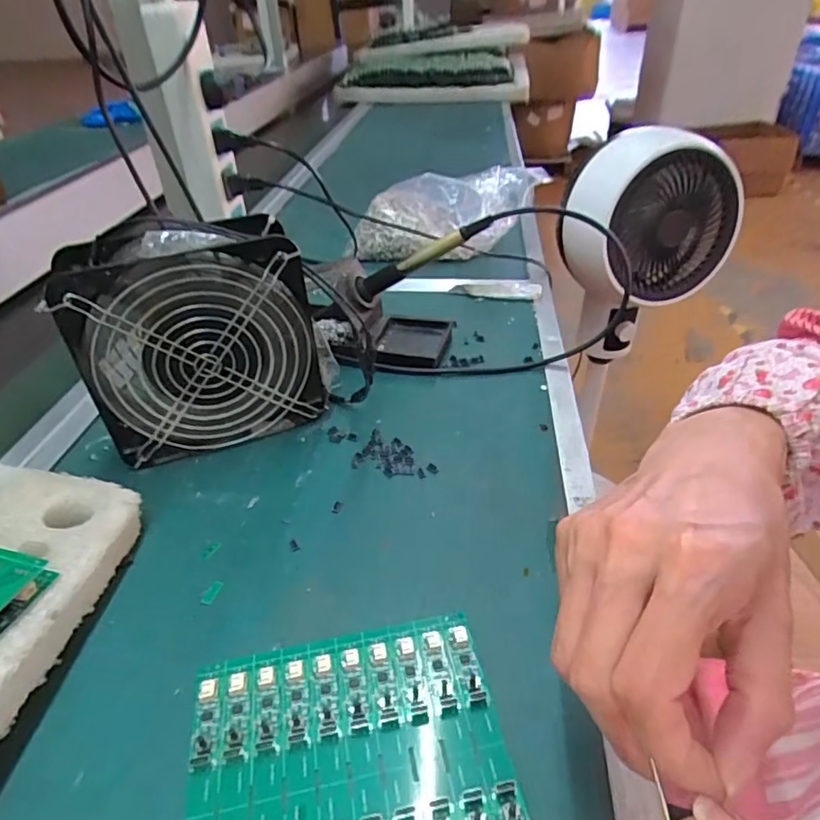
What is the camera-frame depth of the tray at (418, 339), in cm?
51.2
